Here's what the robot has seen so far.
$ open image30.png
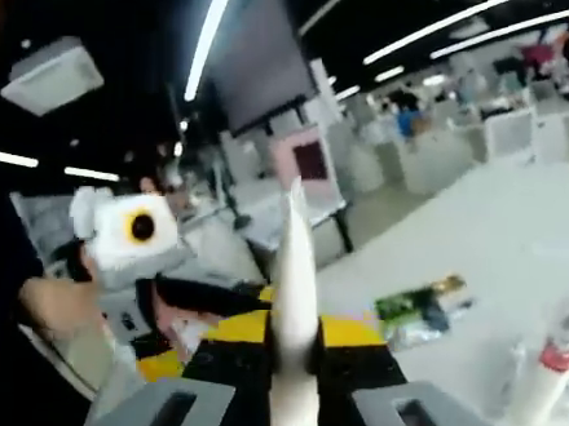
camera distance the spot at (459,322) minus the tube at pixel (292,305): 25.6cm.
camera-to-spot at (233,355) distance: 7.5cm.
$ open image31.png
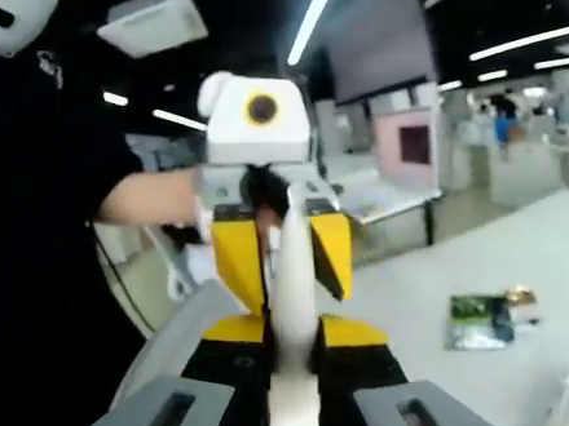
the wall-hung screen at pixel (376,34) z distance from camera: 63.0cm.
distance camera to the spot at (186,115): 424.5cm.
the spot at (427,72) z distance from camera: 48.7cm.
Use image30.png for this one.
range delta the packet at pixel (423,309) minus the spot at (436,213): -35.0cm.
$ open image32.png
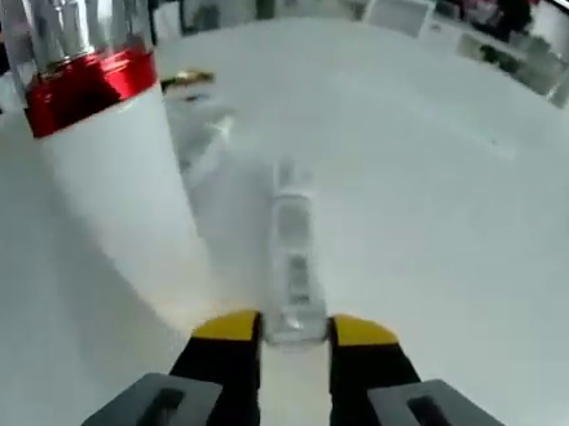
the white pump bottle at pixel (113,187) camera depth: 6.3cm.
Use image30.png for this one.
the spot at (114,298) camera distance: 16.5cm.
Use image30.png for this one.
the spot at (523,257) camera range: 38.7cm.
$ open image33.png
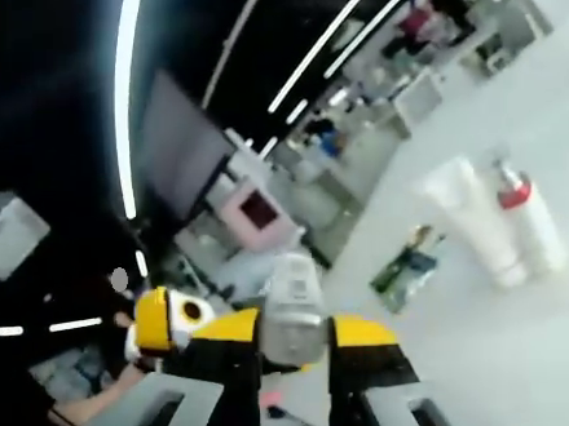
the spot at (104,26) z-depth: 146.3cm.
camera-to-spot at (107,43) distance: 162.3cm.
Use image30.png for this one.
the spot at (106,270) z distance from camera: 16.1cm.
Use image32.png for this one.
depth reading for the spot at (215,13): 290.6cm.
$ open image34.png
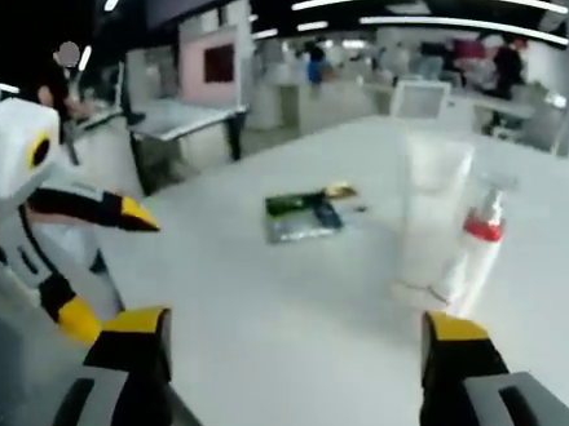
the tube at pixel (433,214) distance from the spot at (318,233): 21.1cm.
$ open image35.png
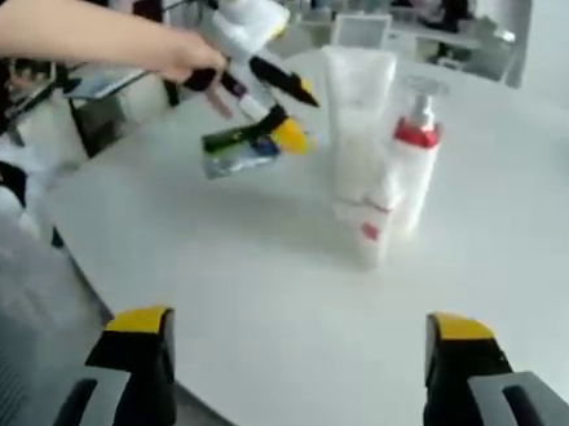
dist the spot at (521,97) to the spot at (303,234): 95.0cm.
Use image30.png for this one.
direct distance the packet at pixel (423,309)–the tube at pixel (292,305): 42.7cm.
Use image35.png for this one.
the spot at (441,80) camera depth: 68.6cm.
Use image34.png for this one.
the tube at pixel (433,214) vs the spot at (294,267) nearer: The tube at pixel (433,214).
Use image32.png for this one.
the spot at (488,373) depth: 10.5cm.
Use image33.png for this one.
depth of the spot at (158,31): 205.4cm.
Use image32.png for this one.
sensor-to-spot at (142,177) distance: 6.7cm.
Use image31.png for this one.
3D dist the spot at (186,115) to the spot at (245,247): 473.4cm.
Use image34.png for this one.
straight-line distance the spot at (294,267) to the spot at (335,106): 271.0cm.
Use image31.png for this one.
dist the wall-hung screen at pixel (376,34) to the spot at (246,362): 83.1cm.
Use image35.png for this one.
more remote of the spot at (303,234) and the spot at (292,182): The spot at (292,182).
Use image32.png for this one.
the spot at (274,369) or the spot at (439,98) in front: The spot at (274,369).
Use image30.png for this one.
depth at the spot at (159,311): 19.5cm.
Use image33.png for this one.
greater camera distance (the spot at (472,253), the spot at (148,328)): The spot at (472,253).
